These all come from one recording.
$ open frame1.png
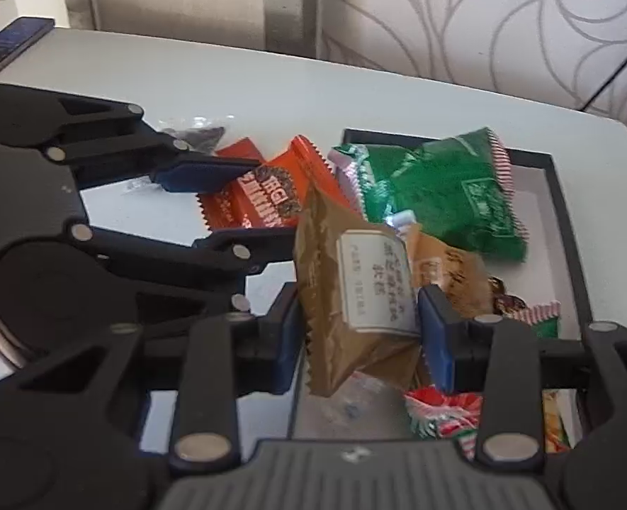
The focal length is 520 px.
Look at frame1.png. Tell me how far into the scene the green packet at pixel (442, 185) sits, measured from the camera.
about 311 mm

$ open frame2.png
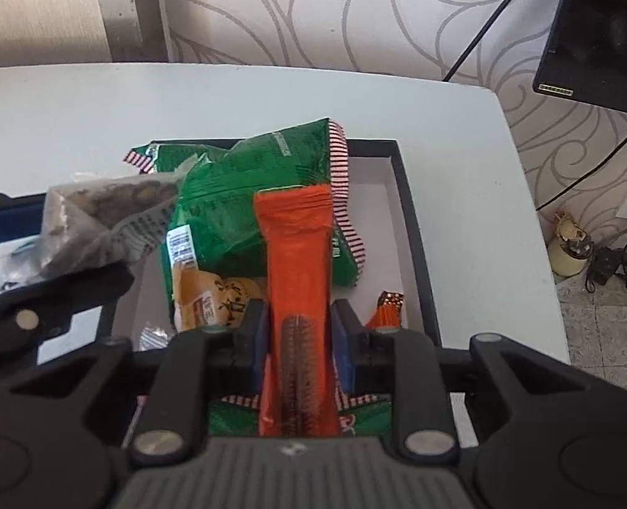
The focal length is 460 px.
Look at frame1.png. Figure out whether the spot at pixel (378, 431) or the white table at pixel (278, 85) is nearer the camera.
the spot at pixel (378, 431)

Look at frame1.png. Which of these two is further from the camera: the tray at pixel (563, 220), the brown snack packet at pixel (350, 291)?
the tray

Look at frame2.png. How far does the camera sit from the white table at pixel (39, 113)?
about 365 mm

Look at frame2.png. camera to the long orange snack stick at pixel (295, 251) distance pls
about 127 mm

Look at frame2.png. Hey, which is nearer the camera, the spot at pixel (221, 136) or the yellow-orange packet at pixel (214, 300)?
the yellow-orange packet at pixel (214, 300)

